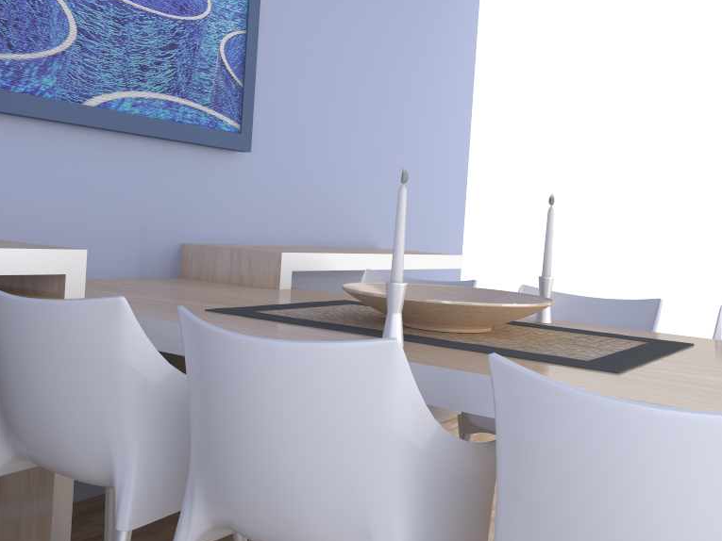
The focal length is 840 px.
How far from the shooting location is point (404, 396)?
3.92ft

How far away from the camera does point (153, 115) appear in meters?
2.73

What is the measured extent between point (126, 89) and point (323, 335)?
134 centimetres

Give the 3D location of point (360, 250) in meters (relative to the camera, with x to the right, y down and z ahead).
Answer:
(0.00, -0.09, 3.53)

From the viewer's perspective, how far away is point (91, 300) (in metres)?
1.49

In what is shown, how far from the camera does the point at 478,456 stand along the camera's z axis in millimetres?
1399

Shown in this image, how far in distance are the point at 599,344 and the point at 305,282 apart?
75.9 inches

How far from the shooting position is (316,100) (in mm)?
3556

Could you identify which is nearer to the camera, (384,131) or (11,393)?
(11,393)

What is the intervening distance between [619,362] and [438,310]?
15.0 inches

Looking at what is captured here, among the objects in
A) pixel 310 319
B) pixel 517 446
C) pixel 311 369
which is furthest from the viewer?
pixel 310 319

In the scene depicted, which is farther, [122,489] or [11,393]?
[11,393]

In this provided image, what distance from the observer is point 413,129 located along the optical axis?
4.24 m

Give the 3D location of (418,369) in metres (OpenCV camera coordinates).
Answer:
(0.10, 0.17, 1.42)

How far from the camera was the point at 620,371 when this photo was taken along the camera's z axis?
1466 millimetres

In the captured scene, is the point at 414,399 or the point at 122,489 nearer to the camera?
the point at 414,399

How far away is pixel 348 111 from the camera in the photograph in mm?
3756

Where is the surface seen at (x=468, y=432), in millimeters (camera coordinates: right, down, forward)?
(301, 453, 2358)

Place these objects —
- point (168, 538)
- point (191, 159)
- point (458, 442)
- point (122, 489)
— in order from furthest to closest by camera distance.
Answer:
point (191, 159) → point (168, 538) → point (122, 489) → point (458, 442)

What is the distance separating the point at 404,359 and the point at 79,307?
65cm

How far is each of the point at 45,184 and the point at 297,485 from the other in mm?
1622

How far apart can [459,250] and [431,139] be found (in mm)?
708

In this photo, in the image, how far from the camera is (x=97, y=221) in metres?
2.67
